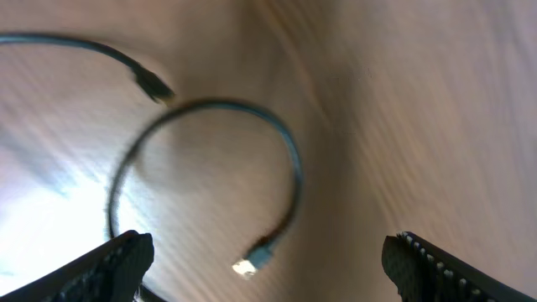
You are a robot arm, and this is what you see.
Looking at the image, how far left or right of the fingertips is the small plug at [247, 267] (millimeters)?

Probably 21 millimeters to the left.

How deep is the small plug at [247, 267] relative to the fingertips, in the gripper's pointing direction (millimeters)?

104 millimeters or so.

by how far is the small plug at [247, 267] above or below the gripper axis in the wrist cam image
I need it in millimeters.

130 millimeters down in the tool frame.

